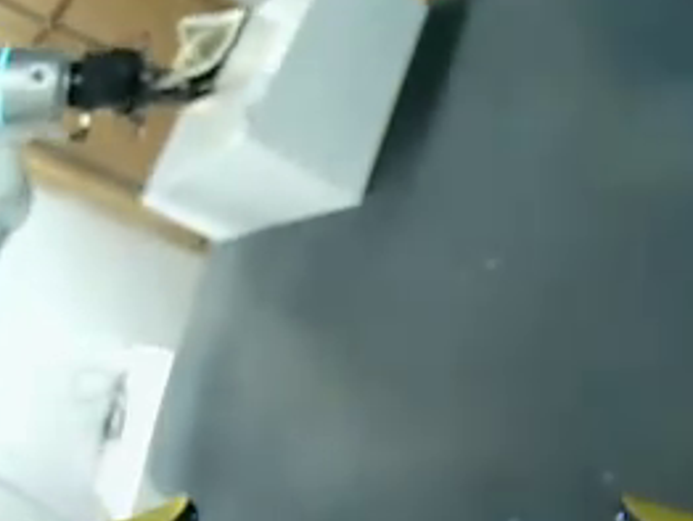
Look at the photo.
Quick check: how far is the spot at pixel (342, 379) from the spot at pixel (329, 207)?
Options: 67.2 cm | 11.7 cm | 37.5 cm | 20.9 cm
20.9 cm
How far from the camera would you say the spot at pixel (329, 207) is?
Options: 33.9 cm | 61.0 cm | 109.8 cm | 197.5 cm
61.0 cm
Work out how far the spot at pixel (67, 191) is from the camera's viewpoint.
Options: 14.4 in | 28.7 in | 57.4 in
57.4 in
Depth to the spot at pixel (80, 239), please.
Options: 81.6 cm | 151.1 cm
151.1 cm
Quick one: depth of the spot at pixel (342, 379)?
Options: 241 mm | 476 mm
476 mm
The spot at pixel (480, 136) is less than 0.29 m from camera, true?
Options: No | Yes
No
